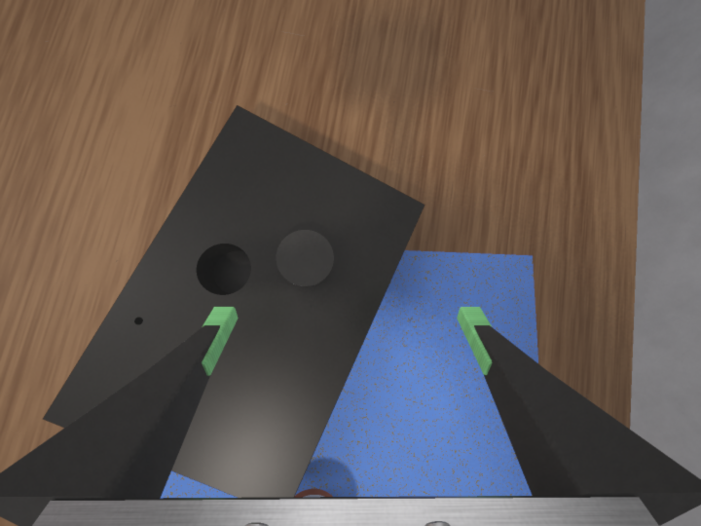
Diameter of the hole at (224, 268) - 30 millimeters
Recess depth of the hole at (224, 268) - 29 millimeters
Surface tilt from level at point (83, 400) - 0 deg
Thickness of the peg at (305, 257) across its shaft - 32 millimeters
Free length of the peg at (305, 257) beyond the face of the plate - 10 millimeters
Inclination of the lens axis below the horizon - 80 deg
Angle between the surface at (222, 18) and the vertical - 90 deg
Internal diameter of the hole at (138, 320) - 4 millimeters
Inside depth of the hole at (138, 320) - 4 millimeters
